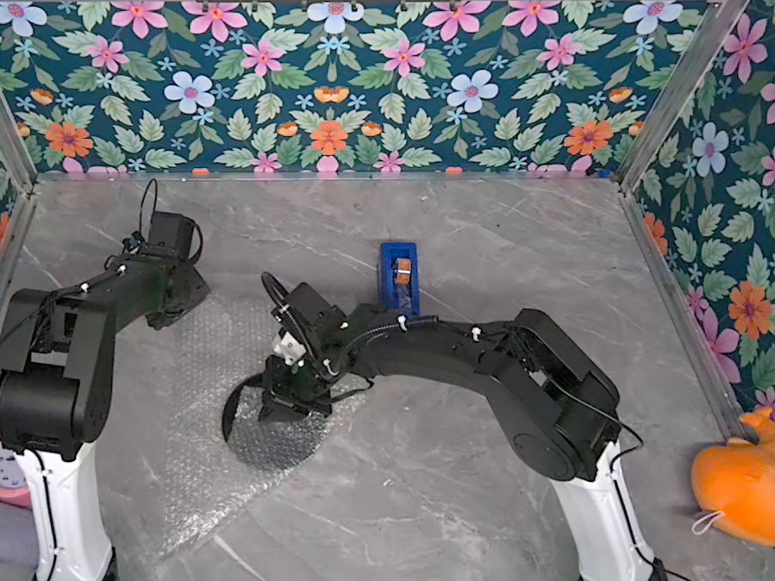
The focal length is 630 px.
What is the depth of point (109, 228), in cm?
114.5
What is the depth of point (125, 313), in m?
0.653
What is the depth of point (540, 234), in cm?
114.6
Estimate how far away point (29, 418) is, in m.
0.534
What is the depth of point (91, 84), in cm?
110.2
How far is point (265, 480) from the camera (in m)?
0.840
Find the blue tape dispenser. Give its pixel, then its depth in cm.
(399, 260), 101.6 cm
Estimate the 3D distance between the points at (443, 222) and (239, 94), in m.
0.440
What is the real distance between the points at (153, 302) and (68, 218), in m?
0.522
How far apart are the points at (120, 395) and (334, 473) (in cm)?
33.6
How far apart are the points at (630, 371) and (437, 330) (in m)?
0.511
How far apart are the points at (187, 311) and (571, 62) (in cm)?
76.4
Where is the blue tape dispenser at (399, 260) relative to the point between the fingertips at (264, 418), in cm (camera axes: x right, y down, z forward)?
21.3, -22.5, 9.8
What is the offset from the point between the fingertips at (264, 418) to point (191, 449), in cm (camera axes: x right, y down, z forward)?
-10.0, 3.5, -3.1
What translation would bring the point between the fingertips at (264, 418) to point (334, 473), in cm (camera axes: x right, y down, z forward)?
10.0, 6.3, -4.5
